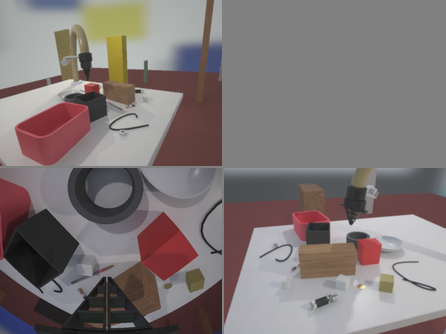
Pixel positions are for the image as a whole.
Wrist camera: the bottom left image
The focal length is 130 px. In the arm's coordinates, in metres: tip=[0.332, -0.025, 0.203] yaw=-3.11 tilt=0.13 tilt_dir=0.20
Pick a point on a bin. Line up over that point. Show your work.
Bin: at (45, 244)
Where the gripper would land: (115, 230)
Offset right in the picture ≈ -0.100 m
Offset up in the picture ≈ 0.005 m (measured parallel to the ground, though from here the point appears below the landing spot)
Picture right, in the arm's axes = (cos(yaw), sin(yaw)) = (cos(-3.11), sin(-3.11)) = (-1.000, -0.032)
Picture up, in the arm's axes = (-sin(yaw), cos(yaw)) = (0.032, -1.000)
Move = offset right × picture right + offset up × picture up = -0.100 × (-1.000, -0.032) + 0.005 × (0.032, -1.000) = (0.100, -0.002) m
New position = tip + move = (0.332, -0.025) + (0.100, -0.002) = (0.432, -0.027) m
Length of the move = √(0.100² + (-0.002)²) = 0.100 m
Already lined up (within 0.02 m)? 0.100 ≥ 0.02, so no
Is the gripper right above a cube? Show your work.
Cube: at (86, 265)
Where the gripper would land: (115, 230)
Offset right in the picture ≈ -0.051 m
Offset up in the picture ≈ -0.061 m
Picture right, in the arm's axes = (cos(yaw), sin(yaw)) = (cos(-3.11), sin(-3.11)) = (-1.000, -0.032)
Picture up, in the arm's axes = (-sin(yaw), cos(yaw)) = (0.032, -1.000)
Move = offset right × picture right + offset up × picture up = -0.051 × (-1.000, -0.032) + (-0.061) × (0.032, -1.000) = (0.049, 0.063) m
New position = tip + move = (0.332, -0.025) + (0.049, 0.063) = (0.381, 0.038) m
Length of the move = √(0.049² + 0.063²) = 0.080 m
Lined up (within 0.02 m)? 0.080 ≥ 0.02, so no
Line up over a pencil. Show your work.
Pencil: at (94, 273)
Where the gripper would land: (115, 230)
Offset right in the picture ≈ -0.041 m
Offset up in the picture ≈ -0.107 m
Picture right, in the arm's axes = (cos(yaw), sin(yaw)) = (cos(-3.11), sin(-3.11)) = (-1.000, -0.032)
Picture up, in the arm's axes = (-sin(yaw), cos(yaw)) = (0.032, -1.000)
Move = offset right × picture right + offset up × picture up = -0.041 × (-1.000, -0.032) + (-0.107) × (0.032, -1.000) = (0.038, 0.108) m
New position = tip + move = (0.332, -0.025) + (0.038, 0.108) = (0.370, 0.083) m
Length of the move = √(0.038² + 0.108²) = 0.114 m
Already lined up (within 0.02 m)? 0.114 ≥ 0.02, so no
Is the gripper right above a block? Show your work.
Block: at (165, 247)
Where the gripper would land: (115, 230)
Offset right in the picture ≈ 0.068 m
Offset up in the picture ≈ 0.017 m (measured parallel to the ground, though from here the point appears below the landing spot)
Picture right, in the arm's axes = (cos(yaw), sin(yaw)) = (cos(-3.11), sin(-3.11)) = (-1.000, -0.032)
Picture up, in the arm's axes = (-sin(yaw), cos(yaw)) = (0.032, -1.000)
Move = offset right × picture right + offset up × picture up = 0.068 × (-1.000, -0.032) + 0.017 × (0.032, -1.000) = (-0.067, -0.019) m
New position = tip + move = (0.332, -0.025) + (-0.067, -0.019) = (0.265, -0.044) m
Length of the move = √((-0.067)² + (-0.019)²) = 0.070 m
Lined up (within 0.02 m)? 0.070 ≥ 0.02, so no
